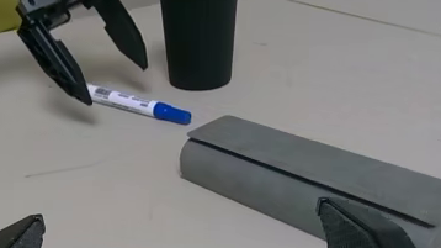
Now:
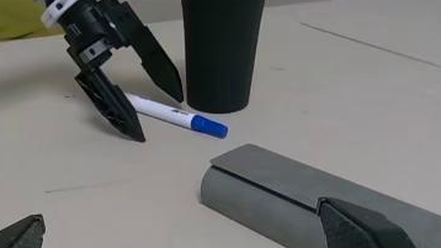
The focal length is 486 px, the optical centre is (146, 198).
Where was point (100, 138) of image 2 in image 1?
[78, 121]
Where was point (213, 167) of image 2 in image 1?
[191, 139]
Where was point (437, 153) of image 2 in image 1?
[423, 116]
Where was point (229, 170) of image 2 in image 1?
[208, 142]
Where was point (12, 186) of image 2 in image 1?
out of view
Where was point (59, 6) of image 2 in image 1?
moved
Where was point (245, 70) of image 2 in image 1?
[225, 45]
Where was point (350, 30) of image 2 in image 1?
[335, 2]
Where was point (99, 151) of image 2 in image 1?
[80, 133]
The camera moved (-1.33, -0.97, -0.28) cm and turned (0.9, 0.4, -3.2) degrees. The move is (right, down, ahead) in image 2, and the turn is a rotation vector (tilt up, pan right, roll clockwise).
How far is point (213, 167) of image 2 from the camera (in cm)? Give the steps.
Same point in image 1: (191, 139)
Lens distortion: small
Corrected for the turn = (191, 139) rotated by (-0.9, -0.4, 3.2) degrees = (191, 149)
Shift in x = 191 - 213 = -22 px
Pixels from centre = 191 - 146 = 45 px
Depth = (focal length * move right - pixels from centre * move ahead) / shift = (486 * (-1.33) - 45 * (-0.28)) / (-22) = (-646.38 - (-12.6)) / (-22) = -633.78 / (-22) = 28.8 cm
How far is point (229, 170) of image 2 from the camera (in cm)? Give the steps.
Same point in image 1: (208, 142)
Lens distortion: small
Corrected for the turn = (208, 142) rotated by (-0.9, -0.4, 3.2) degrees = (207, 153)
Shift in x = 207 - 229 = -22 px
Pixels from centre = 207 - 146 = 61 px
Depth = (focal length * move right - pixels from centre * move ahead) / shift = (486 * (-1.33) - 61 * (-0.28)) / (-22) = (-646.38 - (-17.08)) / (-22) = -629.3 / (-22) = 28.6 cm
